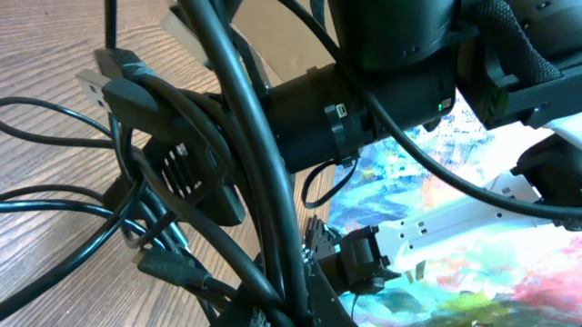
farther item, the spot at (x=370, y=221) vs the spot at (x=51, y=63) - The spot at (x=370, y=221)
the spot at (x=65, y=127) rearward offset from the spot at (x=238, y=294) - 0.270 metres
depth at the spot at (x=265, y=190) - 0.071 metres
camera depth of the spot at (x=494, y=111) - 0.155 metres
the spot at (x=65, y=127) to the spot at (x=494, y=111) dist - 0.409 metres
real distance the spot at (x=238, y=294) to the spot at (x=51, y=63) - 0.438 metres
